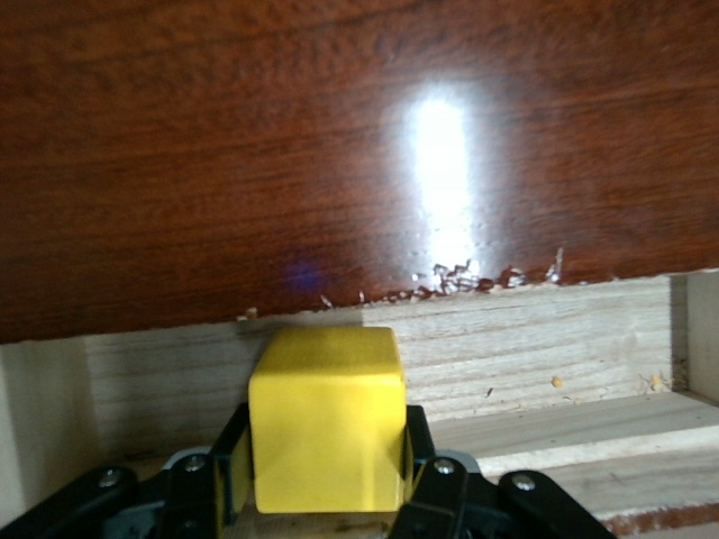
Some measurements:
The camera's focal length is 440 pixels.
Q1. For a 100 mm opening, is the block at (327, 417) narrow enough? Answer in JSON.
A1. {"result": true}

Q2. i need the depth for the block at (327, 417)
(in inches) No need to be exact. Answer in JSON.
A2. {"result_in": 5}

